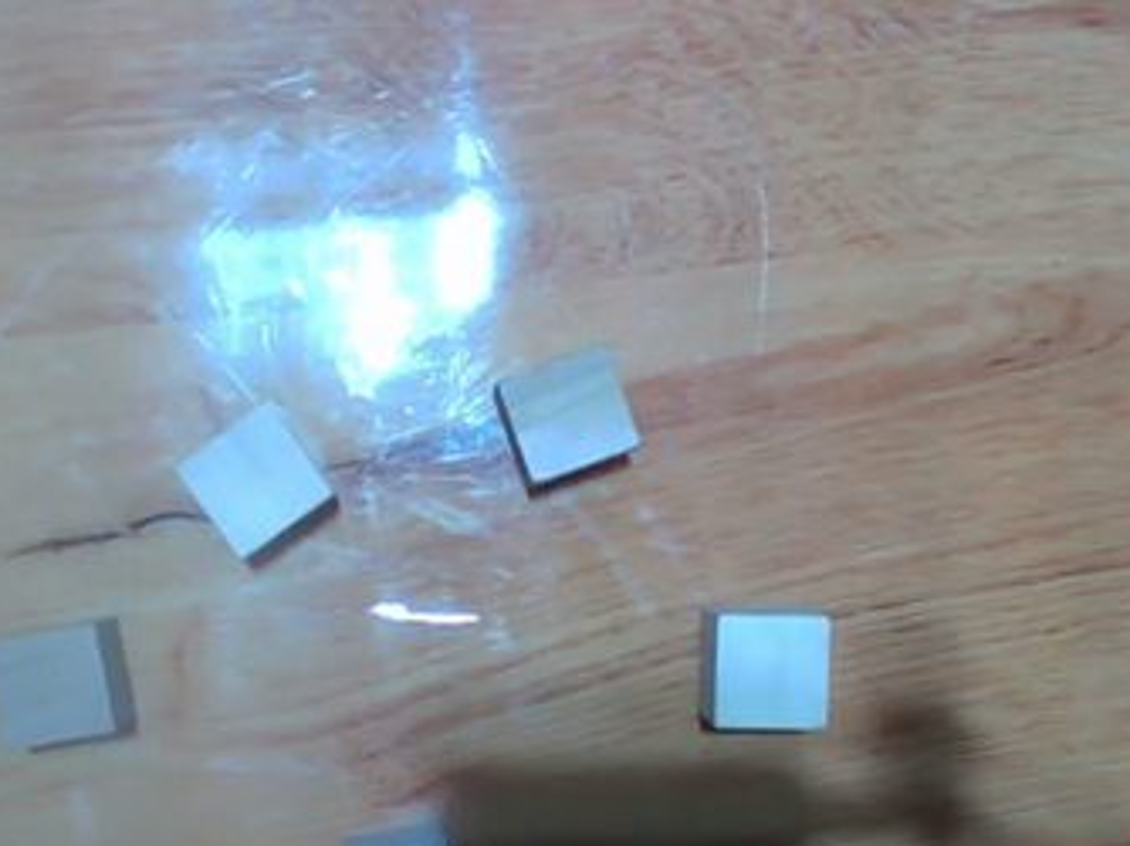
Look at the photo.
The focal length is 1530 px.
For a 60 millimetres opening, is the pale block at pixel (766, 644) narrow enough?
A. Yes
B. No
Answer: A
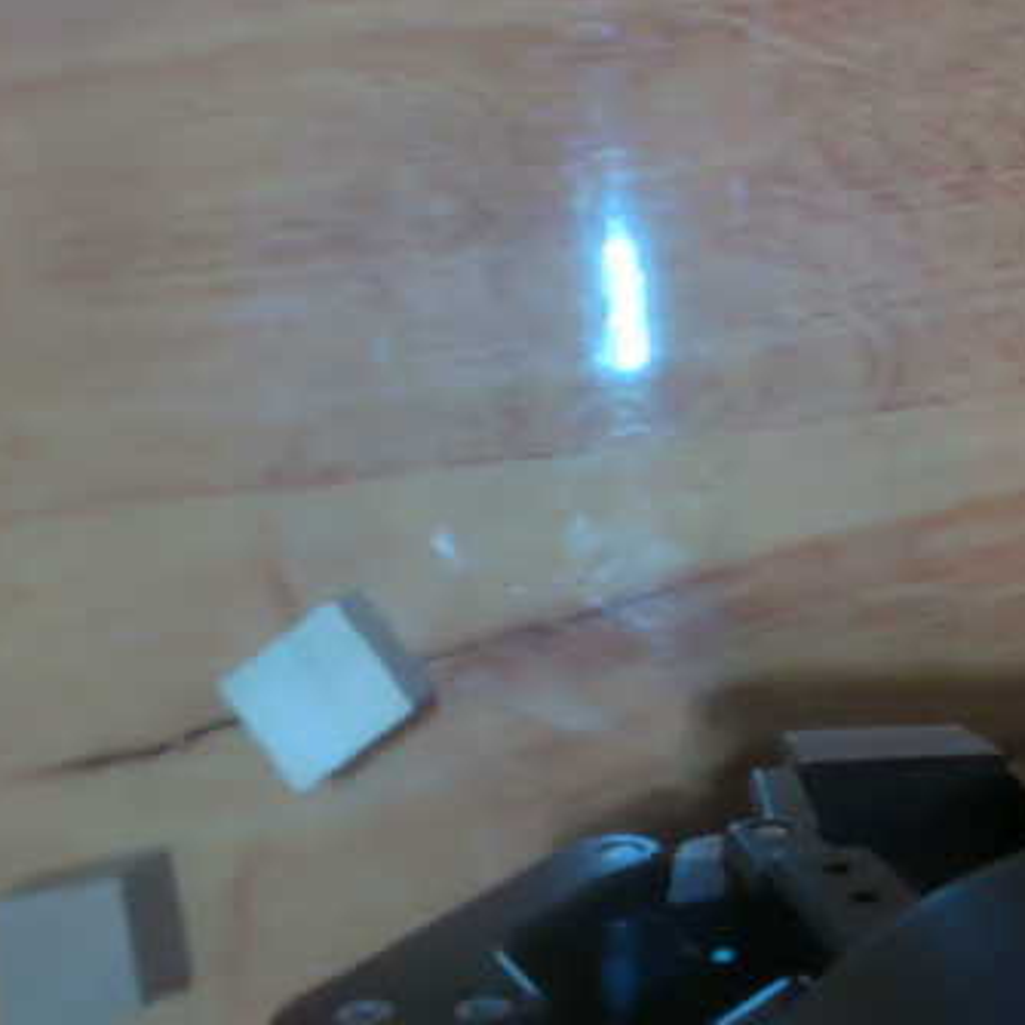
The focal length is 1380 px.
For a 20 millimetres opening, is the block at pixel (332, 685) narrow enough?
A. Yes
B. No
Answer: B
